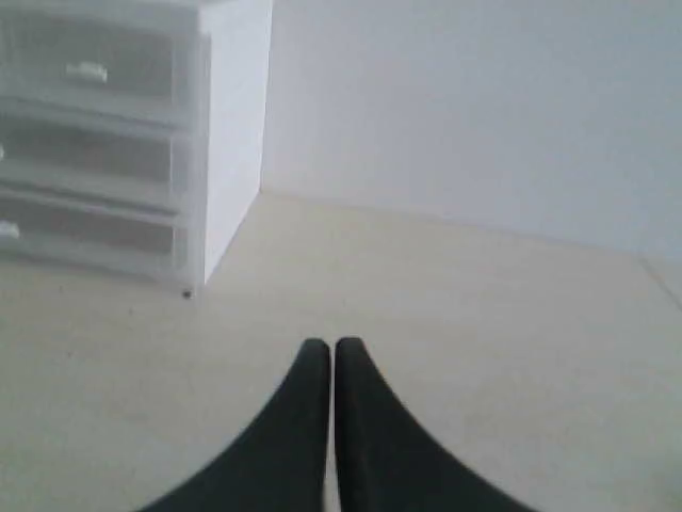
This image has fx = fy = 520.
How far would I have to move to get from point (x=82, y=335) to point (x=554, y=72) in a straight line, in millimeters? 549 mm
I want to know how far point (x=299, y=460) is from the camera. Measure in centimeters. 7.0 cm
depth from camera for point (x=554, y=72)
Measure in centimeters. 59.9 cm
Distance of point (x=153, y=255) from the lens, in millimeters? 488 mm
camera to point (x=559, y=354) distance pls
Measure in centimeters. 48.2 cm
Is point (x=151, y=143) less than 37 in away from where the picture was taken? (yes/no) yes
